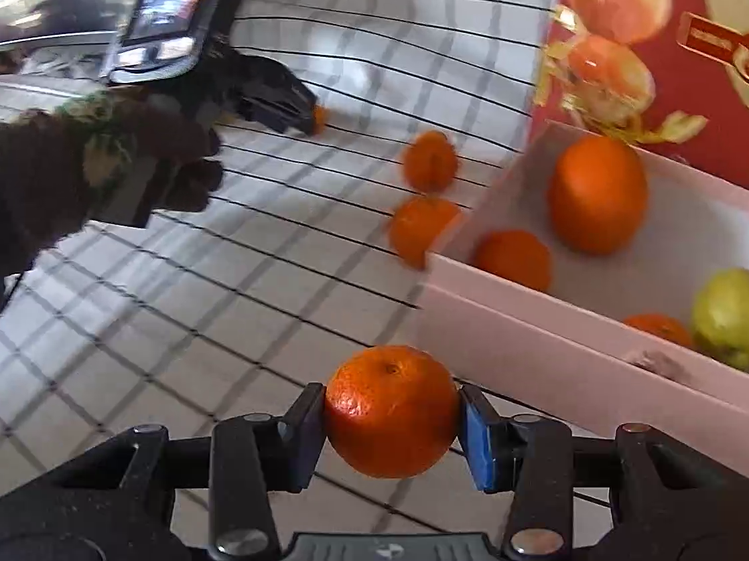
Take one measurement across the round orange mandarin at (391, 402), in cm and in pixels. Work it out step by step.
Actual span ~ 3.4 cm
Edge pixels: (388, 478), (395, 345)
Span in pixels = sqrt((395 - 388)**2 + (478 - 345)**2) = 133 px
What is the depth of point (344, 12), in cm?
49.2
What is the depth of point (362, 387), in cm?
11.8
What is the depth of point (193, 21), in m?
0.269
